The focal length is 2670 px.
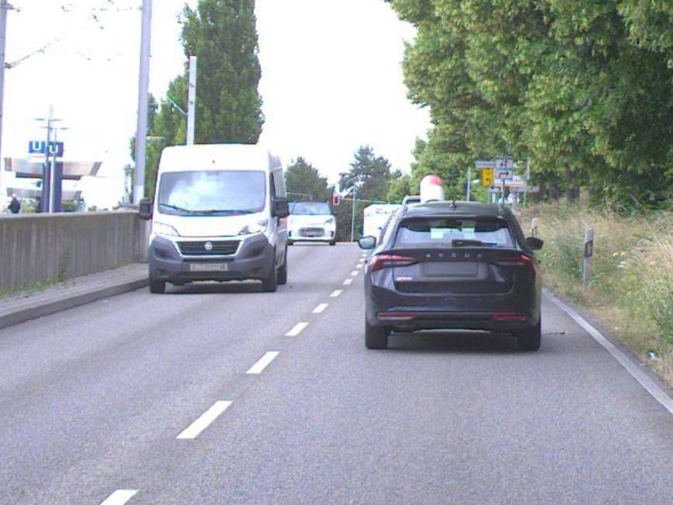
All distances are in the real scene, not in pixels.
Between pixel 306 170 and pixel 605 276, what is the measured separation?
28.4ft

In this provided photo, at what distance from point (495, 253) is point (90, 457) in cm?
983

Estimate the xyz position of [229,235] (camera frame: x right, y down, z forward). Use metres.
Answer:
(-1.74, -0.28, 43.69)

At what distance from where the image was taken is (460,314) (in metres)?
25.1

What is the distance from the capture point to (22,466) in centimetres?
1523

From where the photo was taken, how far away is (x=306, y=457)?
626 inches

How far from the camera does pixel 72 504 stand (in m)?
13.5

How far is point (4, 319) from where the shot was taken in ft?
99.2

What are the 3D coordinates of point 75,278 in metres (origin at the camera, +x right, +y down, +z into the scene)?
(-4.00, 0.40, 41.16)

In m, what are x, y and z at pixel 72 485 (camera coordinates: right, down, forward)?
(-1.41, 1.24, 14.38)

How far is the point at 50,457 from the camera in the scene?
622 inches

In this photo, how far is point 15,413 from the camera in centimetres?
1907

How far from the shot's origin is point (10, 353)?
1031 inches

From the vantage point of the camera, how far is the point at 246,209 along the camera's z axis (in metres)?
44.2
